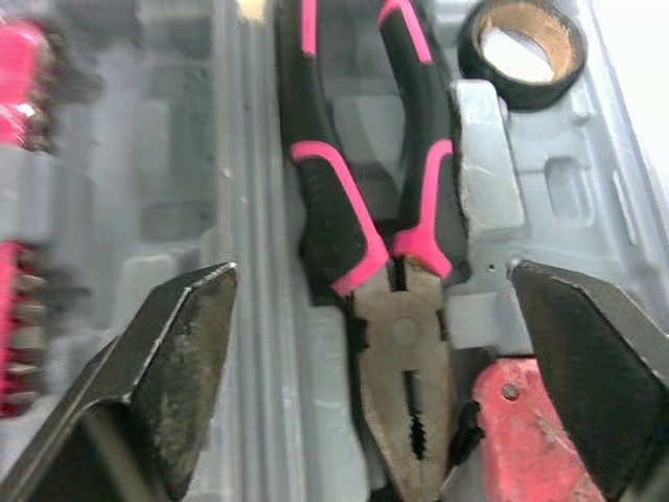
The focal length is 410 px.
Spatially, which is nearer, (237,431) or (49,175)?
(237,431)

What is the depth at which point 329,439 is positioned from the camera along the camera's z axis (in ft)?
0.365

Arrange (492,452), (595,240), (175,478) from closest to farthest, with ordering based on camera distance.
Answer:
1. (175,478)
2. (492,452)
3. (595,240)

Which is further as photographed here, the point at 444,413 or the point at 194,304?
the point at 444,413

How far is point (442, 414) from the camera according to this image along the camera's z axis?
0.109 metres

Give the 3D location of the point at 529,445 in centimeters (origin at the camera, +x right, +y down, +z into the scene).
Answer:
(5.2, 5.3, 10.9)

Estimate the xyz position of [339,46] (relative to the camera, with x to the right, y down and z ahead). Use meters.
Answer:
(0.001, -0.071, 0.147)

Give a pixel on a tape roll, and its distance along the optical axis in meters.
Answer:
(522, 47), 0.146 meters

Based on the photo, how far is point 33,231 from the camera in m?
0.125

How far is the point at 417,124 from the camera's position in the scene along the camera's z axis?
0.126 m

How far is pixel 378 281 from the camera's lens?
115mm

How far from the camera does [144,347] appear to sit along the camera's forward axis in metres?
0.062

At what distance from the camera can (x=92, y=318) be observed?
0.401ft

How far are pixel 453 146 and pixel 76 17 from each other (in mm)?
136

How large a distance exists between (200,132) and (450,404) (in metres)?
0.114

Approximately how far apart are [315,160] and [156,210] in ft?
0.180

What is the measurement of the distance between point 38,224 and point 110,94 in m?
0.052

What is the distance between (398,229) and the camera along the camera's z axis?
122mm
